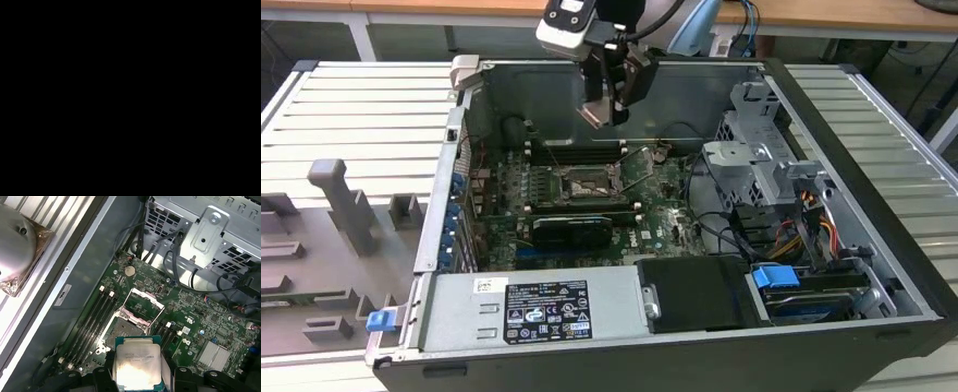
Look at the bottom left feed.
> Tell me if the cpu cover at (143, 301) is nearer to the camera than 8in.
no
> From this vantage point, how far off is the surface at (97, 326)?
around 12in
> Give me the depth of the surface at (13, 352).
around 6in
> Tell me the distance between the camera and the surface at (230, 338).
around 12in
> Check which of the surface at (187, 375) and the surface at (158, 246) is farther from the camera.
the surface at (158, 246)
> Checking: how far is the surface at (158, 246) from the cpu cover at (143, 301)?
around 5in
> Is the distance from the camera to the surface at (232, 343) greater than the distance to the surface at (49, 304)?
yes
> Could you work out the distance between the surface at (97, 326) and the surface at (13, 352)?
around 6in
